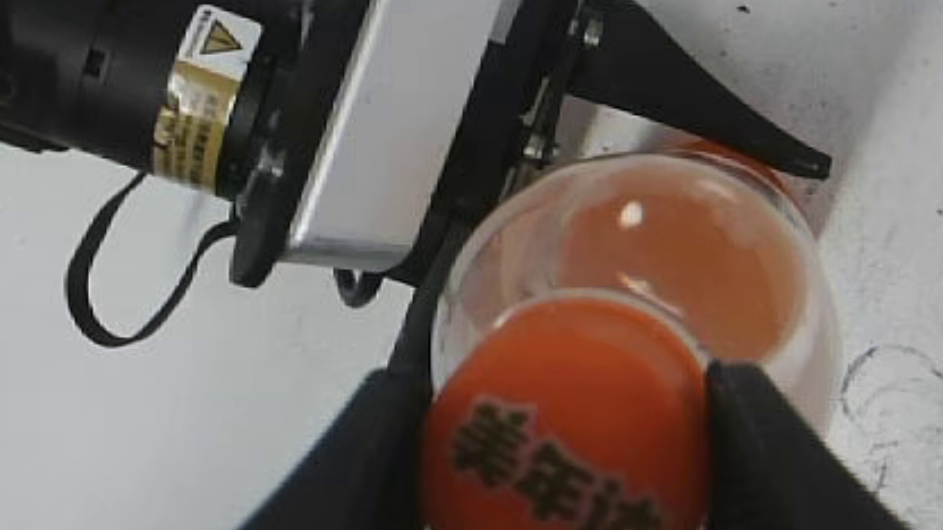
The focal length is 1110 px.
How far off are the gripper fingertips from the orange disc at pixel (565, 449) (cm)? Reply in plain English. The separation between the fingertips and the orange disc at pixel (565, 449) measures 1.4 centimetres.
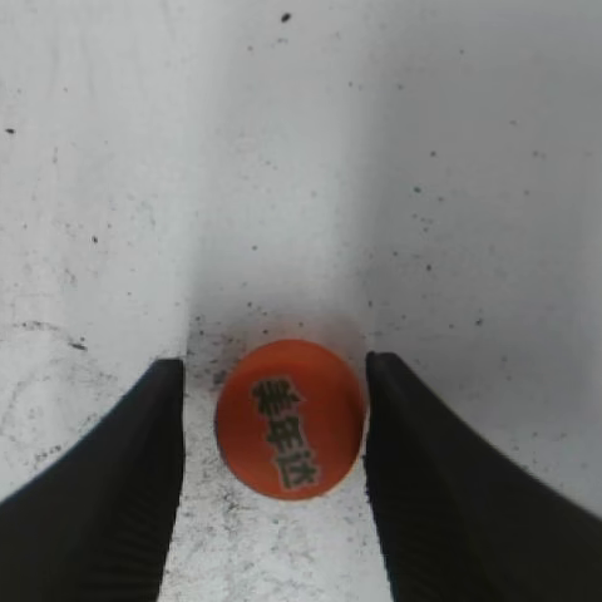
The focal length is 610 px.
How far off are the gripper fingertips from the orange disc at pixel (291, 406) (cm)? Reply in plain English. The separation between the fingertips and the orange disc at pixel (291, 406) measures 0.6 centimetres.
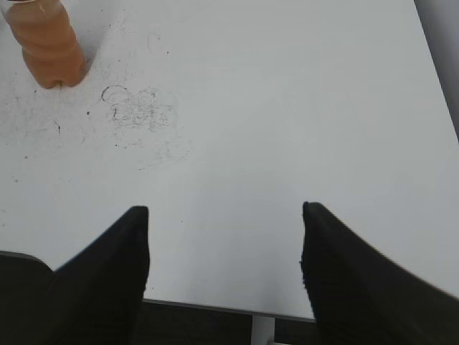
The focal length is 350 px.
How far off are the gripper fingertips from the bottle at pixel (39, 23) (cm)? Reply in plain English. The separation between the fingertips and the bottle at pixel (39, 23) measures 32.1 centimetres.
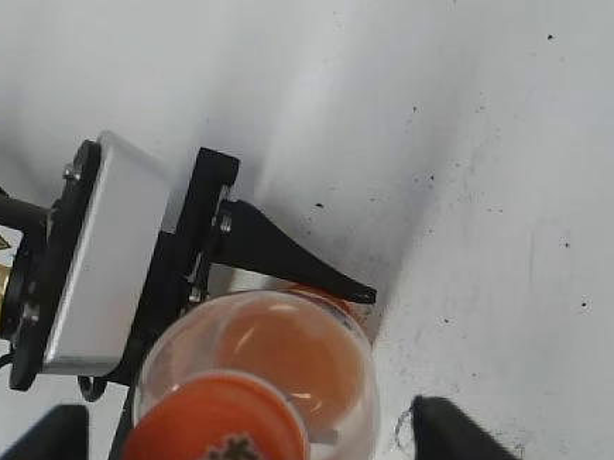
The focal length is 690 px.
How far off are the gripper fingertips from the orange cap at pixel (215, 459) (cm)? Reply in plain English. The separation between the fingertips and the orange cap at pixel (215, 459) measures 0.9 centimetres.
